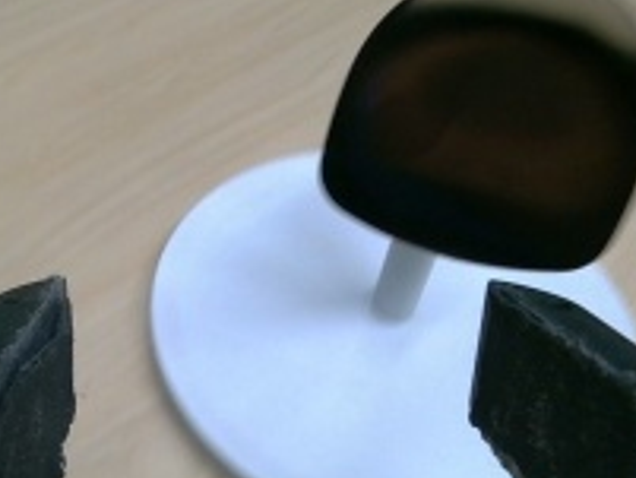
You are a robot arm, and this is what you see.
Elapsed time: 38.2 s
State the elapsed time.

38.2 s

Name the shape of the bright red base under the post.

It's round, but white, not red.

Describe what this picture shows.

A blurry close-up shows a dark, rounded object above a short pale post on a round white base, on a light wood-grain surface, with two dark gripper fingers at the lower edges.

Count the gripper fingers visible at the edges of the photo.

There are two gripper fingers visible.

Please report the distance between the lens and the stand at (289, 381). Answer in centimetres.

about 26.9 cm

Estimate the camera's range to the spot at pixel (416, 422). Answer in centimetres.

about 26.6 cm

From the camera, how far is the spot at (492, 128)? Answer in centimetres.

about 20.2 cm

